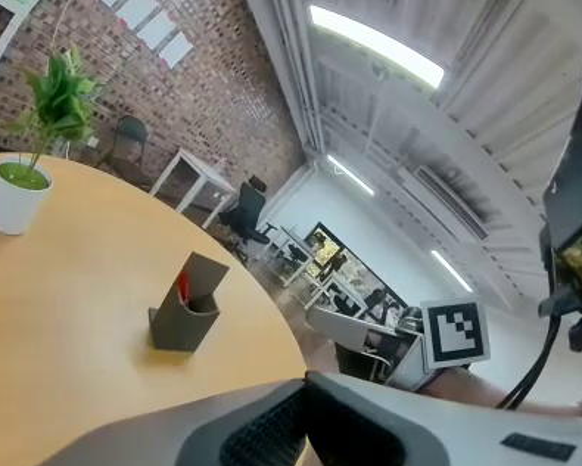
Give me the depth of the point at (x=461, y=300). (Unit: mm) 171 mm.
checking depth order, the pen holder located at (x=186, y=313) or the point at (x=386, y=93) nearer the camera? The pen holder located at (x=186, y=313).
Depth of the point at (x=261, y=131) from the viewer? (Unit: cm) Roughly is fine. 354 cm.
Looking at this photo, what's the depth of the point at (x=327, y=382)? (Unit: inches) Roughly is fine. 3 in.
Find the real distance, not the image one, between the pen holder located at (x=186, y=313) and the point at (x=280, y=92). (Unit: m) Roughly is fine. 3.64 m.
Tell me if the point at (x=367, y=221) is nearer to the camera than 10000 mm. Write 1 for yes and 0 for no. 1
